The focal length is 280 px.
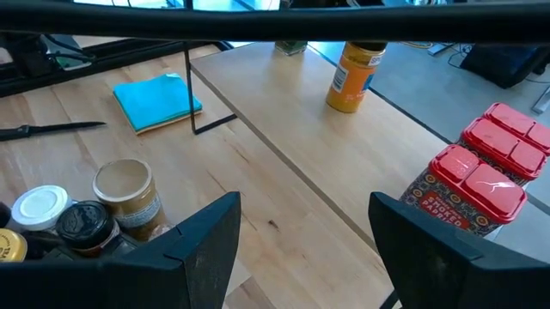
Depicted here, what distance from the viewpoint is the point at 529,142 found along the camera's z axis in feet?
0.857

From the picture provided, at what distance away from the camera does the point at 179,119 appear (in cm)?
52.2

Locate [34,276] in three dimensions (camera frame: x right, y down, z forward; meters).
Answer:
(-0.031, 0.015, 0.035)

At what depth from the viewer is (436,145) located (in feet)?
1.187

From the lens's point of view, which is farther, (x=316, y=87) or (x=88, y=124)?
(x=88, y=124)

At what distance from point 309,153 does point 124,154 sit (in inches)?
12.59

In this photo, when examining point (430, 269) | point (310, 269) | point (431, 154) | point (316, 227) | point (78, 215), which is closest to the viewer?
point (430, 269)

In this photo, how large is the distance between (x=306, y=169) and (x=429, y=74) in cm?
263.8

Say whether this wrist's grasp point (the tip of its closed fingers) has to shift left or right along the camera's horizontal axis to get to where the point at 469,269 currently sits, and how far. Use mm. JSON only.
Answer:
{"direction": "right", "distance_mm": 29}

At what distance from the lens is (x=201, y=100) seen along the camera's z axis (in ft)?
1.866

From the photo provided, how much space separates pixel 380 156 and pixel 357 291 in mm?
185

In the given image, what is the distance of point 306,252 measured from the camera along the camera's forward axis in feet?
1.290

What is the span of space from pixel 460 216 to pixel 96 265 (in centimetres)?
25.4

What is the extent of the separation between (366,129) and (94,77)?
549 mm

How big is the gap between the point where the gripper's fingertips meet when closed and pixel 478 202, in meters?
0.170

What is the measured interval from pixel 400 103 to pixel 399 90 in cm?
17.8

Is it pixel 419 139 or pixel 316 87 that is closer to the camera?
pixel 419 139

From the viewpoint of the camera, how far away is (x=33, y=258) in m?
0.265

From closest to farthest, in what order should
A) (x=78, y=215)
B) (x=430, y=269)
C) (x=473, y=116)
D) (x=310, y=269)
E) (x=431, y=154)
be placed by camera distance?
(x=430, y=269) < (x=78, y=215) < (x=431, y=154) < (x=310, y=269) < (x=473, y=116)

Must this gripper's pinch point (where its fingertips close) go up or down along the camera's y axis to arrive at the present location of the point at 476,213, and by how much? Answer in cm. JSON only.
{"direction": "down", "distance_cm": 2.5}

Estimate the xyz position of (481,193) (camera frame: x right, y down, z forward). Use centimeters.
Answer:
(15.4, 2.9, 21.1)

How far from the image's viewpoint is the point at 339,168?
31.0 cm

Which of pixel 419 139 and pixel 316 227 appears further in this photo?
pixel 316 227

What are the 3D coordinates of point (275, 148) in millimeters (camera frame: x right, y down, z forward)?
(-5, -9, 318)

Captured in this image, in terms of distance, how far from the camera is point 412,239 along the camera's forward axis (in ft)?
0.249

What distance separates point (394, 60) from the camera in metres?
2.546

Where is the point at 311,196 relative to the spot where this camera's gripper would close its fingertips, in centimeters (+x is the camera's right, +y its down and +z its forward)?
(4.2, 4.8, 34.9)
